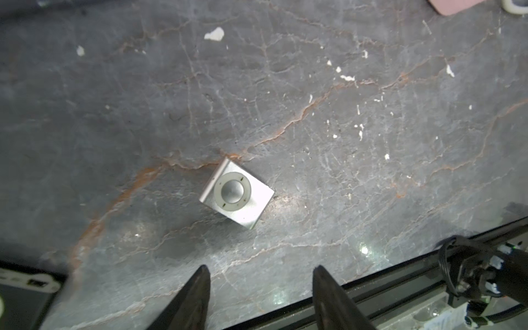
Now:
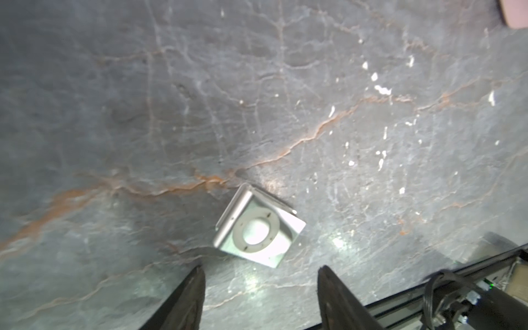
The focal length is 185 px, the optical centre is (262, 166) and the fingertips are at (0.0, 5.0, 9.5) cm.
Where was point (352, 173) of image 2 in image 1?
[337, 144]
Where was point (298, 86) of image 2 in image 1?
[282, 84]
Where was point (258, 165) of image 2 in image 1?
[262, 143]
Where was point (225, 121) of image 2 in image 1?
[236, 113]
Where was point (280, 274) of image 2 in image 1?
[294, 234]
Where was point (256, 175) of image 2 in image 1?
[262, 150]
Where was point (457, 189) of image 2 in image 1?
[443, 153]
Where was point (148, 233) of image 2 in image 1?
[193, 198]
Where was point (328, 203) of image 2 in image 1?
[322, 170]
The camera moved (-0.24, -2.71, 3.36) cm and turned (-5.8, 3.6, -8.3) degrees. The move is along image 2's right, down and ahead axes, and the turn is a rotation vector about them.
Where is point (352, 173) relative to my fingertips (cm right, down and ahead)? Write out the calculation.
In image 1: (337, 144)
Lens distortion: small
Without the rotation = (337, 144) rotated by (5.8, -3.6, 8.3) degrees = (328, 136)
Parallax in y = 136 - 173 = -37 px
Pixels from centre = 136 - 166 = -30 px
Depth = (focal length * move down - pixels from centre * move ahead) / parallax = (185 * (-2.71) - (-30) * 3.36) / (-37) = (-501.35 - (-100.8)) / (-37) = -400.55 / (-37) = 10.8 cm
Right of the camera = (x - centre x) * depth / focal length = (352 - 262) * 10.8 / 185 = 5.3 cm
Down from the camera = (y - centre y) * depth / focal length = (173 - 166) * 10.8 / 185 = 0.4 cm
From the fingertips = (right, down, depth) - fingertips = (5.3, 0.4, 10.8) - (0.0, 5.0, 9.5) = (5.3, -4.6, 1.3) cm
If I closed now, would that point be between the fingertips? no
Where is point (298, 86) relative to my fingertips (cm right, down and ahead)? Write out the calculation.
In image 1: (282, 84)
Lens distortion: small, but non-square pixels can throw off triangulation
Depth by eye: about 8.5 cm
Right of the camera: about 1.7 cm
Down from the camera: about -3.5 cm
From the fingertips = (right, down, depth) - fingertips = (1.7, -3.5, 8.5) - (0.0, 5.0, 9.5) = (1.7, -8.5, -1.0) cm
If I closed now, would that point be between the fingertips? no
